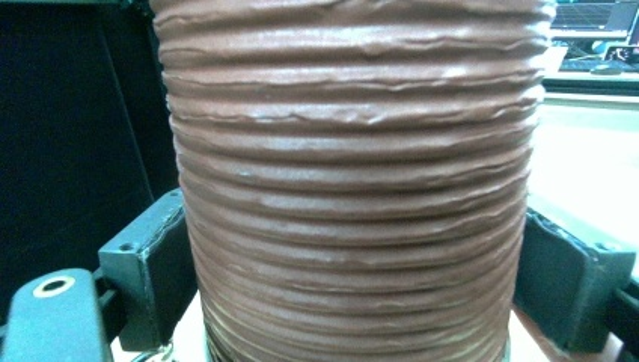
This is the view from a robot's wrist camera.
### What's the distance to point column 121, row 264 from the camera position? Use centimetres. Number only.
6.5

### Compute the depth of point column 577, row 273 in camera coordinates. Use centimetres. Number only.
6.5

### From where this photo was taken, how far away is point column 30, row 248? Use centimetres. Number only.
90.4

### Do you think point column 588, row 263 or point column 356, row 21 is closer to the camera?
point column 356, row 21

